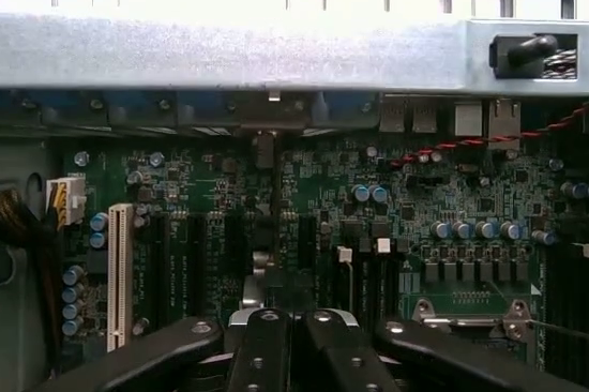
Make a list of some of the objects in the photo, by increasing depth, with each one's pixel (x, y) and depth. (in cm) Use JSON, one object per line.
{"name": "white power connector", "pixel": [75, 186], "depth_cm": 21.8}
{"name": "white expansion slot", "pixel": [120, 228], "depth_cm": 22.2}
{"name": "blue capacitor", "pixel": [70, 328], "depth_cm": 22.5}
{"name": "blue capacitor", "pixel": [70, 312], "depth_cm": 22.5}
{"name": "blue capacitor", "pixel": [70, 295], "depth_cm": 22.6}
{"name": "blue capacitor", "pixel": [97, 240], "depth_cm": 22.6}
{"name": "blue capacitor", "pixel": [71, 276], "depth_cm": 22.6}
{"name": "blue capacitor", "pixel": [99, 222], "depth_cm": 22.6}
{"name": "black memory slot", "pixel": [306, 224], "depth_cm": 23.0}
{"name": "blue capacitor", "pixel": [362, 194], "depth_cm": 23.1}
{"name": "green circuit board", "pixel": [375, 238], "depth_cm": 23.2}
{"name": "blue capacitor", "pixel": [378, 194], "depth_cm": 23.2}
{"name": "black memory slot", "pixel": [236, 258], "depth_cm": 23.4}
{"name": "black memory slot", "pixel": [197, 231], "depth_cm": 23.4}
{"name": "black memory slot", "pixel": [157, 280], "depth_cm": 23.4}
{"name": "blue capacitor", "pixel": [544, 238], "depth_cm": 23.5}
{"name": "black memory slot", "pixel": [391, 266], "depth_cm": 23.5}

